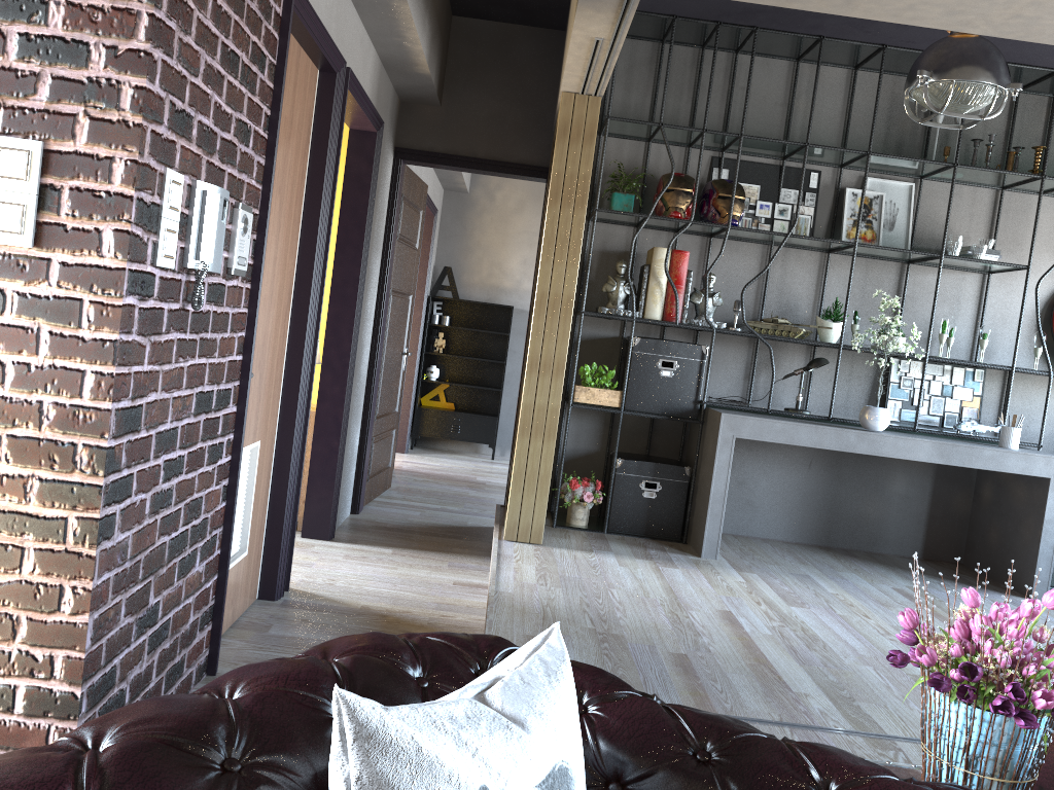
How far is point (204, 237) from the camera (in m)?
2.71
